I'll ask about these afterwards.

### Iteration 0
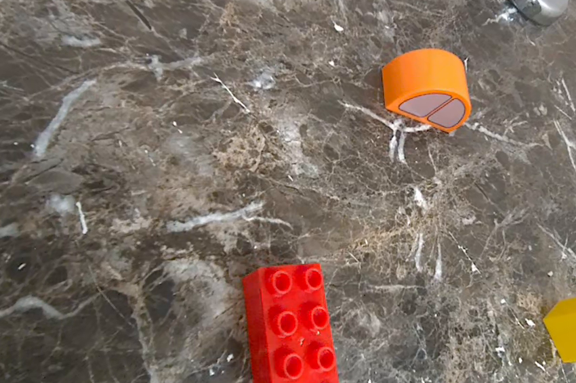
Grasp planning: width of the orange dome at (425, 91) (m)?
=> roughly 0.06 metres

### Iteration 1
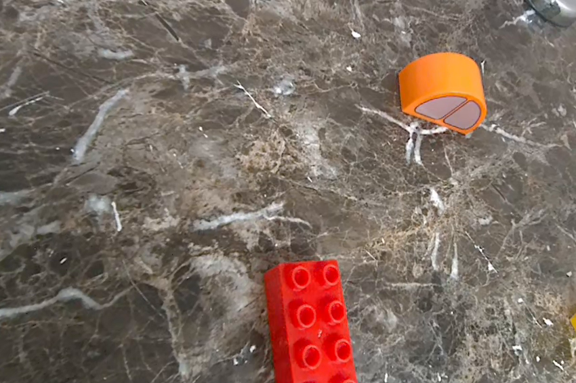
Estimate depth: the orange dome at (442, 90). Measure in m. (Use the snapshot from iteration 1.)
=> roughly 0.30 metres
